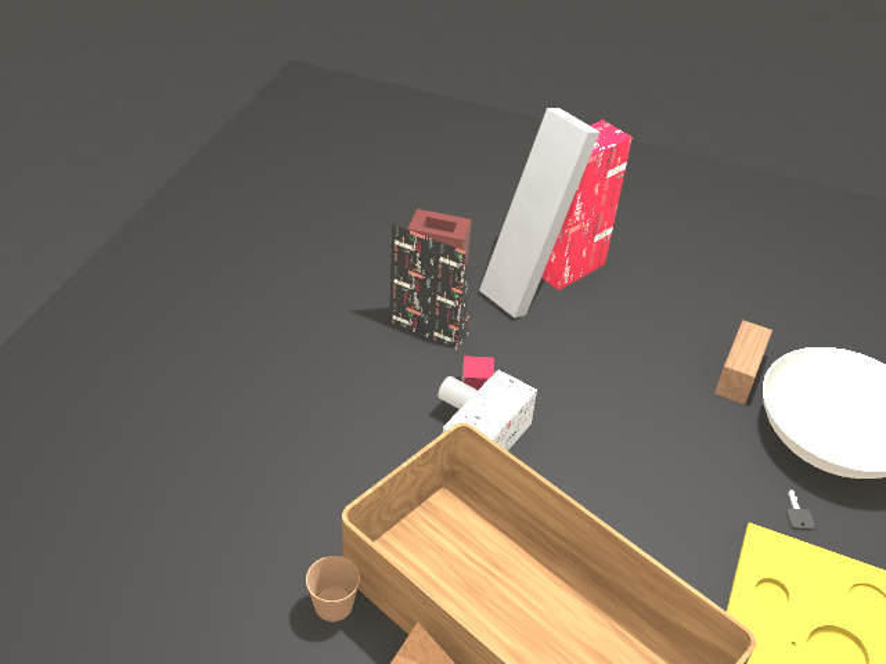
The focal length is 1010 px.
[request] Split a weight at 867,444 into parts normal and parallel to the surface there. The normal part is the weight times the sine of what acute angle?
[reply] 87 degrees
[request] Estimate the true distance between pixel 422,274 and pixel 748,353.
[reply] 368 millimeters
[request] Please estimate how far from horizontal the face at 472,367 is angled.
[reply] 0 degrees
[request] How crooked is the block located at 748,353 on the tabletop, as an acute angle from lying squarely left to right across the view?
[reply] 64 degrees
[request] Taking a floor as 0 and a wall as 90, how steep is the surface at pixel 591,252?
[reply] 90 degrees
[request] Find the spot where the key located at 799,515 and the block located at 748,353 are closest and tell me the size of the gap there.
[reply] 120 millimeters
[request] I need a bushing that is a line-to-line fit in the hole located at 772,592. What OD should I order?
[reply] 31 millimeters
